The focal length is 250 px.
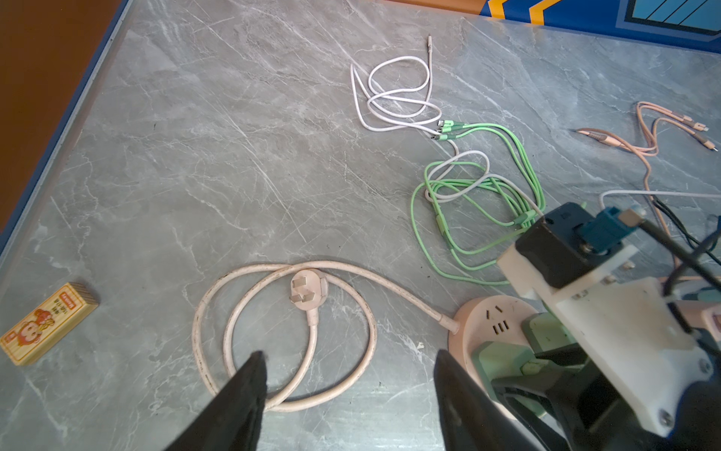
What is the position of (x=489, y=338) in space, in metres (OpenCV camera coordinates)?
(0.129, 0.105, 0.239)

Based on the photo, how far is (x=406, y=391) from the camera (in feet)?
0.794

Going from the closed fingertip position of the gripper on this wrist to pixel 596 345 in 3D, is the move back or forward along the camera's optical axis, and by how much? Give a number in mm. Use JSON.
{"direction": "forward", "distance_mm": 23}

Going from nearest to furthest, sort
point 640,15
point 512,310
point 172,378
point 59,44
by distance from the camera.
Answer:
point 172,378, point 512,310, point 59,44, point 640,15

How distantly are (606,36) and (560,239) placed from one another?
2.097 feet

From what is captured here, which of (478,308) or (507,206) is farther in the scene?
(507,206)

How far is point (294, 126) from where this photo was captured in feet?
1.085

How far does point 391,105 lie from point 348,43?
125 millimetres

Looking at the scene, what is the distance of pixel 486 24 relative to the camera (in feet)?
1.482

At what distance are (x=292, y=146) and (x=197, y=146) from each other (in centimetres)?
11.1

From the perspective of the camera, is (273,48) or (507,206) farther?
(273,48)

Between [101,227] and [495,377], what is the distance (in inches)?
15.49

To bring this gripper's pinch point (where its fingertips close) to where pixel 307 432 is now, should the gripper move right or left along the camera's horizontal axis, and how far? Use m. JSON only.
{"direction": "left", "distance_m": 0.040}

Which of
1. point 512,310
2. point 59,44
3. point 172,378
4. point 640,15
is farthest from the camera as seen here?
point 640,15

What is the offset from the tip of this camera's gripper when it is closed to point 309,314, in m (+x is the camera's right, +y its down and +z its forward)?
(-0.041, 0.033, 0.147)

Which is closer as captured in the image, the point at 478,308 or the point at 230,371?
the point at 230,371

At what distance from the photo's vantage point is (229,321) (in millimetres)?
243

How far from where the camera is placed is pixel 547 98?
0.404 metres

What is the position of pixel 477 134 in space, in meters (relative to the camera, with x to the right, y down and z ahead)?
(0.178, -0.116, 0.362)

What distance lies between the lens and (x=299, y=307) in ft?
0.797

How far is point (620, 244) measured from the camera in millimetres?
122

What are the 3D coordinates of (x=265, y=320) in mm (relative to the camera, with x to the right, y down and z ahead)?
(-86, 92, 250)

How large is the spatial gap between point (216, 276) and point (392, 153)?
247mm

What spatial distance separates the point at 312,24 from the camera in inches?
15.70

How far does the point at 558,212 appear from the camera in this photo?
137 mm

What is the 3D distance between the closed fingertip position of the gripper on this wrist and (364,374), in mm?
172

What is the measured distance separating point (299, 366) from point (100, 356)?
0.573 ft
